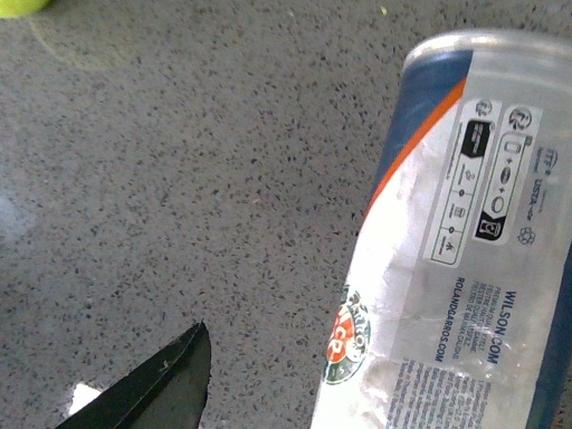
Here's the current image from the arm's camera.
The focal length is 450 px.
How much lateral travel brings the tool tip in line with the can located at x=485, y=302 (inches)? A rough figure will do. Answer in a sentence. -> The horizontal offset in the image from the tool tip to the can is 1 inch right.
